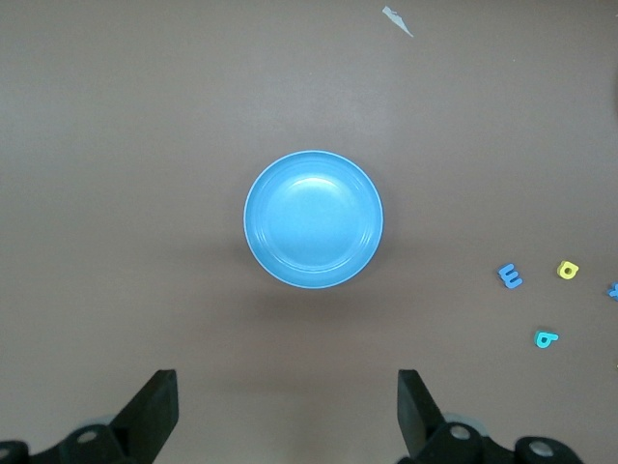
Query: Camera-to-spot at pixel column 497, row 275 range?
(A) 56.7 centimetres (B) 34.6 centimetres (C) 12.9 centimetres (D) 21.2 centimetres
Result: (A)
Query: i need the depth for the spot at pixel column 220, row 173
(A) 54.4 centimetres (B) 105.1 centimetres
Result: (A)
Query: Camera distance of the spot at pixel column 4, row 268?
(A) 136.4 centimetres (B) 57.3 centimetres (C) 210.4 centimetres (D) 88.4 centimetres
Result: (B)
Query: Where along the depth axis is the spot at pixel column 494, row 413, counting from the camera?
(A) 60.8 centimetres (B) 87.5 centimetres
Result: (A)
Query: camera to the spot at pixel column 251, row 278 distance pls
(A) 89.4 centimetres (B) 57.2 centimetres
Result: (B)
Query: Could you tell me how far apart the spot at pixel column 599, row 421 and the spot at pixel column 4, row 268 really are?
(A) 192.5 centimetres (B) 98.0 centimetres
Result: (B)
